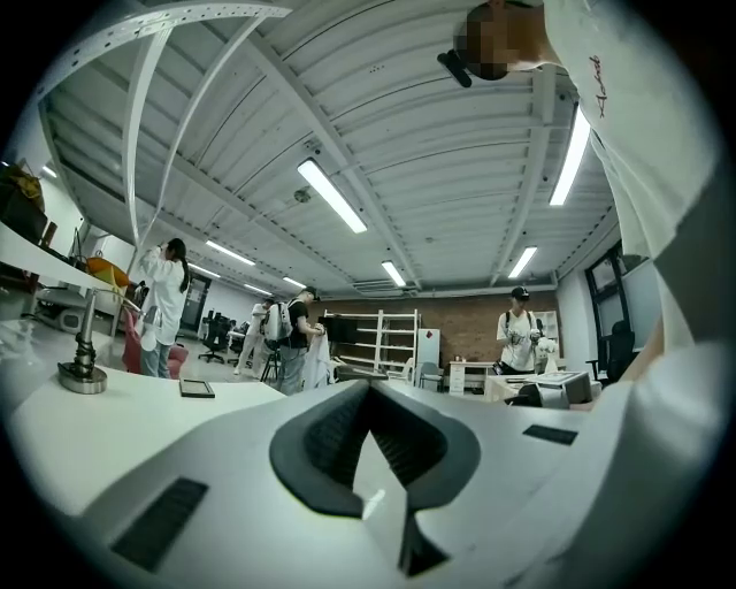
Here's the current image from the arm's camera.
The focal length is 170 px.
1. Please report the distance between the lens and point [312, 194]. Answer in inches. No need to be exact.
85 inches, roughly.
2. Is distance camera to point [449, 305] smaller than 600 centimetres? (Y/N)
Y.
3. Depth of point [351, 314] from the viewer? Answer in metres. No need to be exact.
5.25 metres from the camera.
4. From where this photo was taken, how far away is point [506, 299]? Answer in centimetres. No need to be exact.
Point [506, 299] sits about 388 centimetres away.
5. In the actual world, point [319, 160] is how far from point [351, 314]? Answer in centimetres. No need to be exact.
Best guess: 422 centimetres.
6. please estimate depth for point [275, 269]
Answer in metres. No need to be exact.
That's 4.82 metres.
